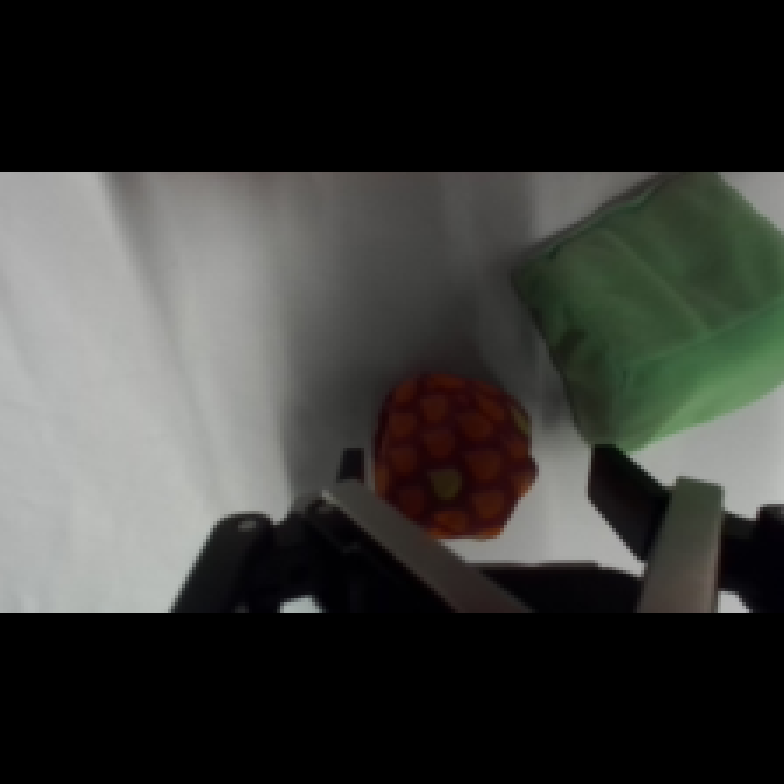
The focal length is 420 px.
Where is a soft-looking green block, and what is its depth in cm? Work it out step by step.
Position in the image: (659, 313)
Endpoints: (623, 203), (718, 414)
Size in the image = sqrt((718 - 623)^2 + (414 - 203)^2) = 231 px
Actual size ≈ 8.9 cm
Depth = focal length * actual size / size in the image = 420 * 8.9 / 231 = 16.2 cm
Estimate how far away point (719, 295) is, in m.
0.147
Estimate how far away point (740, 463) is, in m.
0.205
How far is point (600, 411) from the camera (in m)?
0.168
